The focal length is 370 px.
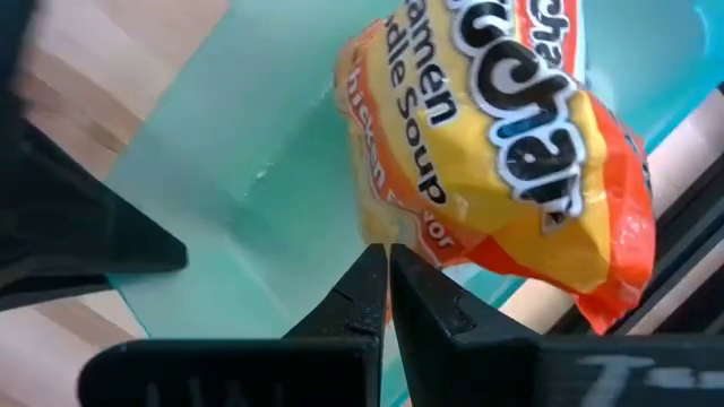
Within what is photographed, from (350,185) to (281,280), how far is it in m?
0.065

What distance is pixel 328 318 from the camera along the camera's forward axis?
0.211 ft

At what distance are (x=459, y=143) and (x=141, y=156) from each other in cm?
16.7

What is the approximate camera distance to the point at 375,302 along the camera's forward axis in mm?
70

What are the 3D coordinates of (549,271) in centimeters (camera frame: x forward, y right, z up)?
(8.4, 4.3, -1.6)

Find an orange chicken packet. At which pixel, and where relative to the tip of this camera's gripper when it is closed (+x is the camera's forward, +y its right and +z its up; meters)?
[510, 147], offset (-0.029, 0.022, 0.031)

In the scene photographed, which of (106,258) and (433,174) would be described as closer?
(433,174)

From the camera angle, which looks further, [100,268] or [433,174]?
[100,268]

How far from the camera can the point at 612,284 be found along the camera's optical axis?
80mm

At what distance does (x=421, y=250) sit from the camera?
103 mm

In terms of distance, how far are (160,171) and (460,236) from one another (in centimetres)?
16.1

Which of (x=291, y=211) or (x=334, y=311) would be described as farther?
(x=291, y=211)

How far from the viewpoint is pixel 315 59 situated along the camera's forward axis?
0.591ft

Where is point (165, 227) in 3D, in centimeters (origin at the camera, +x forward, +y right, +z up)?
(19.3, -10.3, -1.3)

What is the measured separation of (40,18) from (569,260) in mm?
236

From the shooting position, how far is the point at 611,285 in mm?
80

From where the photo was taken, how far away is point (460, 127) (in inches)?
3.30

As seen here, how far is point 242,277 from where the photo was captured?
200 mm
